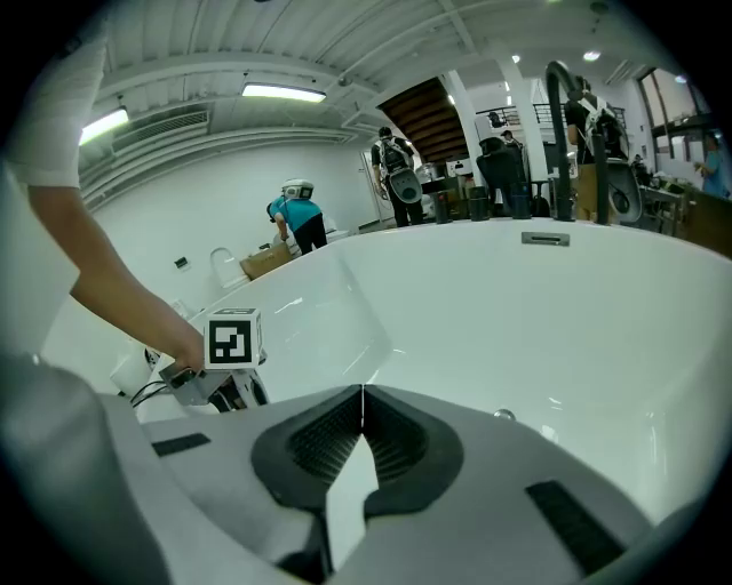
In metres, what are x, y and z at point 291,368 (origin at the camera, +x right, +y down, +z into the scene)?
(-0.262, 0.245, 0.550)

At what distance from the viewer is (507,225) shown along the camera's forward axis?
0.311 meters

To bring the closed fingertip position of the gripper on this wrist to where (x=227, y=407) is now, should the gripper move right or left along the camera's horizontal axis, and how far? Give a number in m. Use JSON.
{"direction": "left", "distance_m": 0.188}

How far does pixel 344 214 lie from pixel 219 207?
8.050 ft

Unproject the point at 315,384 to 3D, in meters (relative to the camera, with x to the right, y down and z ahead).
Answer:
(-0.189, 0.316, 0.582)

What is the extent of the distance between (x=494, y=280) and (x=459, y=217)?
253.3 cm

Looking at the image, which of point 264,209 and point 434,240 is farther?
point 264,209

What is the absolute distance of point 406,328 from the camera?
24.19 inches

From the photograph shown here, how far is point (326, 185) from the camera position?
317.5 centimetres

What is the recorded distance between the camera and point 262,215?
243.9 centimetres

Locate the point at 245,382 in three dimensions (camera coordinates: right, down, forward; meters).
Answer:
(-0.160, 0.111, 0.188)

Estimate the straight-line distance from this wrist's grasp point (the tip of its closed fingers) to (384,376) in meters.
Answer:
0.546

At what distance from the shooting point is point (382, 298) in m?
0.651

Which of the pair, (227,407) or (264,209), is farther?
(264,209)

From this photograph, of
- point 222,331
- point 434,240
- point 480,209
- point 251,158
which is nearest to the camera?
point 222,331

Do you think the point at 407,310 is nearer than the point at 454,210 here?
Yes

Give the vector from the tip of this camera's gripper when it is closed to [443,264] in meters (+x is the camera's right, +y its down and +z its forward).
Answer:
(0.217, -0.146, 0.343)

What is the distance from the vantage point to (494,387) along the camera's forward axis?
414 mm

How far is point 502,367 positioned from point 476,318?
0.170 meters

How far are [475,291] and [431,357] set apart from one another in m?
0.281

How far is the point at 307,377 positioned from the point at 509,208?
2118 millimetres

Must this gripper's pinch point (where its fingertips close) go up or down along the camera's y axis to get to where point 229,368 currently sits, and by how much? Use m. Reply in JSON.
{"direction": "down", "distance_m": 0.029}

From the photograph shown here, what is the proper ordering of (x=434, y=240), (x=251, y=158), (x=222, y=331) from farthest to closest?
(x=251, y=158) > (x=434, y=240) > (x=222, y=331)

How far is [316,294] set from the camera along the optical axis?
0.643 m

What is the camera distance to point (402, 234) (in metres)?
0.511

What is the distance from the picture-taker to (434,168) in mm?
2956

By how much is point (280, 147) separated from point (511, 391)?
4.083 metres
